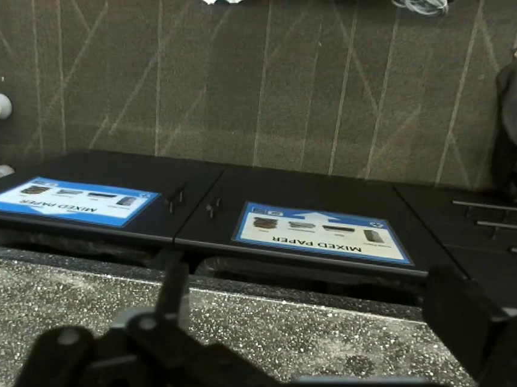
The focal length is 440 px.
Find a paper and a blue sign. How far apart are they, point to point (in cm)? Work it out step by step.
Paper: pixel (328, 233), depth ≈ 79.9 cm
Blue sign: pixel (98, 204), depth ≈ 84.9 cm
Offset across the image ≈ 43.4 cm
Depth offset = 84.9 - 79.9 = 5.0 cm
Total distance = √(offset across the image² + depth offset²) = √(43.4² + 5.0²) = 43.7 cm
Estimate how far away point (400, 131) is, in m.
1.258
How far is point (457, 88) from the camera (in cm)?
120.1
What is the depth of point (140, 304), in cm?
55.4
